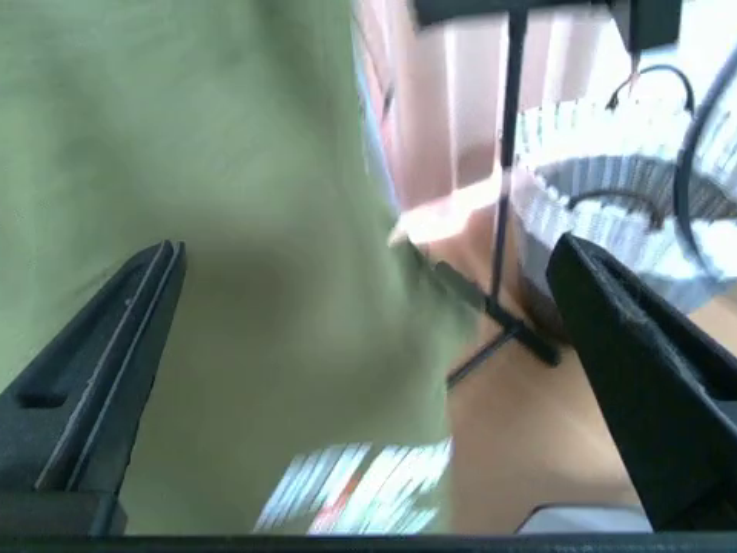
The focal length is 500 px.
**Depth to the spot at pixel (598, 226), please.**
approx. 31.3 inches

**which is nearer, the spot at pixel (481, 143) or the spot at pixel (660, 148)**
the spot at pixel (660, 148)

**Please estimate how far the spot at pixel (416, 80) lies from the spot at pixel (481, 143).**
approx. 11.4 inches

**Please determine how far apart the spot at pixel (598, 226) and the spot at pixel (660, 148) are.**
approx. 12.8 inches

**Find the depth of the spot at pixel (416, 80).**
approx. 37.3 inches

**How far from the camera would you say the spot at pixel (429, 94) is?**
approx. 38.9 inches

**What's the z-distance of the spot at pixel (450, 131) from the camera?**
approx. 42.9 inches

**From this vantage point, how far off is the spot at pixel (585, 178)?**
approx. 42.1 inches

